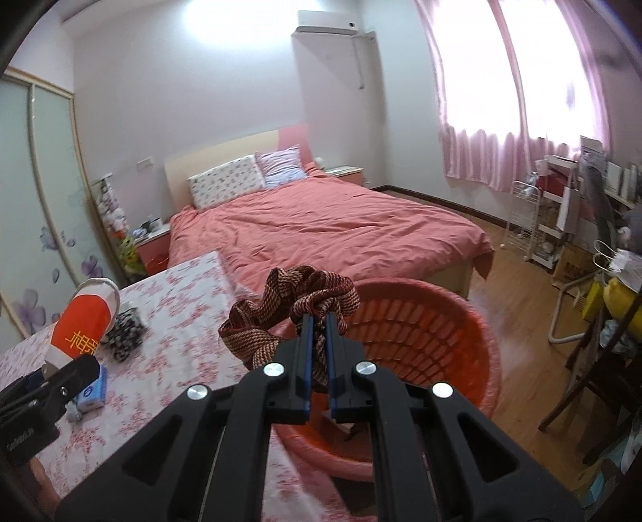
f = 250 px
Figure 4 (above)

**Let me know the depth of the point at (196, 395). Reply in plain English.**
I'd say 0.06 m.

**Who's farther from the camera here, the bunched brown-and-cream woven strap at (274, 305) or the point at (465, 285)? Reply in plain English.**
It would be the point at (465, 285).

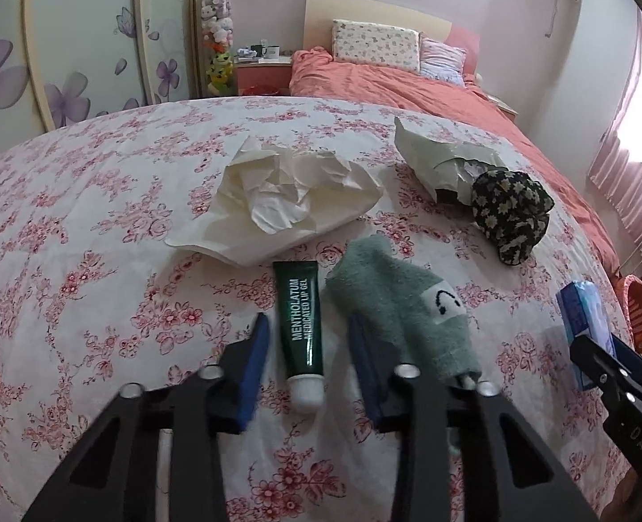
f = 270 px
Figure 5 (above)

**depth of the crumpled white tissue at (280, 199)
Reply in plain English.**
That's 0.13 m.

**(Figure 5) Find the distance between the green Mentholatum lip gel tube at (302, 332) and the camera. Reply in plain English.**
I'd say 0.12 m.

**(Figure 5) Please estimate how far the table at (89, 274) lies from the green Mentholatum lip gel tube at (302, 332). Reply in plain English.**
That's roughly 0.14 m.

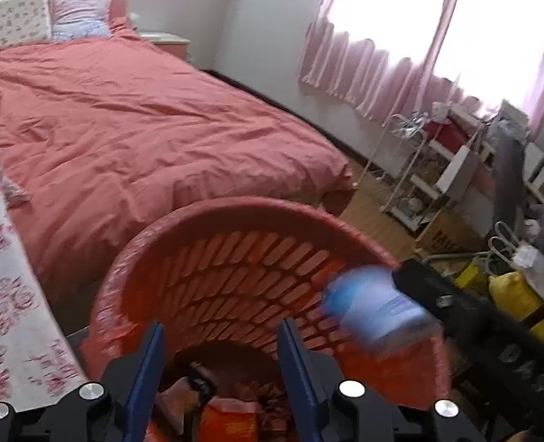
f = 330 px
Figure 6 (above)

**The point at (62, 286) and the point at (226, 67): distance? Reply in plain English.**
My estimate is 2.95 m.

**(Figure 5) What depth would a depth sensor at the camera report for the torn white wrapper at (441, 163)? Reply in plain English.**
0.18 m, roughly.

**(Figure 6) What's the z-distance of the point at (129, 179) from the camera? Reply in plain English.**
0.65 m.

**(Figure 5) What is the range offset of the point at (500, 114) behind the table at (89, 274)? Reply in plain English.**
Something like 1.26 m.

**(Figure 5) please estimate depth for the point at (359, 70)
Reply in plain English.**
Approximately 1.41 m.

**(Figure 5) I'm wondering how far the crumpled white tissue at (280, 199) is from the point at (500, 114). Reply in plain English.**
I'd say 2.03 m.

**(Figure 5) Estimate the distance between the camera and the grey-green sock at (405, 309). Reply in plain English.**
About 0.12 m from the camera.

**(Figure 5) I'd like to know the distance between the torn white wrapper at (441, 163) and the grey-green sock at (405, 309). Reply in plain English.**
I get 0.12 m.

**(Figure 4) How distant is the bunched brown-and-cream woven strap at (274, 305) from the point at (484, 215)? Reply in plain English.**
~2.58 m

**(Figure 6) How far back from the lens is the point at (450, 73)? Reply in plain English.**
Close to 1.72 m.

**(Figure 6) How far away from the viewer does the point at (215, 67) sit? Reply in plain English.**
Estimated at 3.02 m.

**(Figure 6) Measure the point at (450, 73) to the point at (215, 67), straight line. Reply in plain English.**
Roughly 2.23 m.

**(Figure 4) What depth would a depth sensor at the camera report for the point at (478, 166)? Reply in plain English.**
1.88 m from the camera.

